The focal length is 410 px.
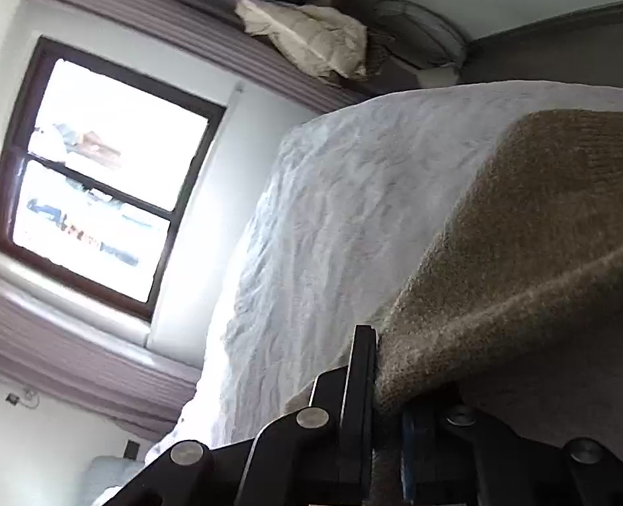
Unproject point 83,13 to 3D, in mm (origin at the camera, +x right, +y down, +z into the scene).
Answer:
(-1285, -1231, 1662)

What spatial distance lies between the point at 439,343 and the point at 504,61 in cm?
151.6

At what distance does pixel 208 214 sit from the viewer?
198.5 cm

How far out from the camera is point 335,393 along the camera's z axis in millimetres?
96

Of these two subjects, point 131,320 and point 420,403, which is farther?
point 131,320

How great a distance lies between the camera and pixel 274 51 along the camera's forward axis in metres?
1.68

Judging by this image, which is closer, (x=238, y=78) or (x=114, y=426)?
(x=238, y=78)

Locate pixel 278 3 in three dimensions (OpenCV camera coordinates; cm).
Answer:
(-16.1, -94.6, 135.7)

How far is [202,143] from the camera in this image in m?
1.98

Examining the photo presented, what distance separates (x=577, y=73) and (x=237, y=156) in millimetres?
1500

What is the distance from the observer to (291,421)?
0.08 meters

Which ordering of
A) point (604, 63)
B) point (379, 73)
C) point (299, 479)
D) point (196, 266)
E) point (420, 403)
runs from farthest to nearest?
point (196, 266) → point (379, 73) → point (604, 63) → point (420, 403) → point (299, 479)

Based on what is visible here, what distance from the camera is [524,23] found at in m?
1.07

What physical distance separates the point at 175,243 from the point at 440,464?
2.10 meters

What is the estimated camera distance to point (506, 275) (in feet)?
0.32

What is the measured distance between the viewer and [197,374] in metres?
2.18

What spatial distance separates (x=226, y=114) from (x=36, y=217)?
137.2 centimetres
